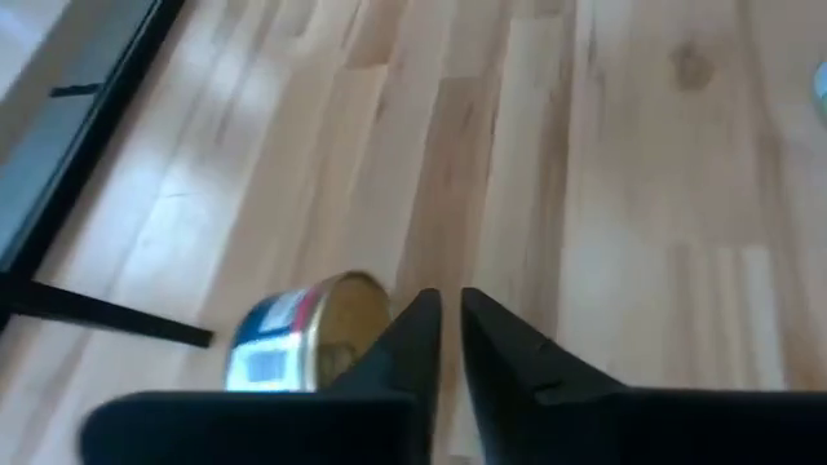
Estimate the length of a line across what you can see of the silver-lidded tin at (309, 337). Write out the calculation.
Real size ≈ 7.3 cm
Opposite edges: (227, 364), (389, 312)
Size in pixels = sqrt((389 - 227)^2 + (364 - 312)^2) = 170 px
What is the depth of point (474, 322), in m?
0.086
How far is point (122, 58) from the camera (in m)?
0.419
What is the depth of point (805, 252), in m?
0.183
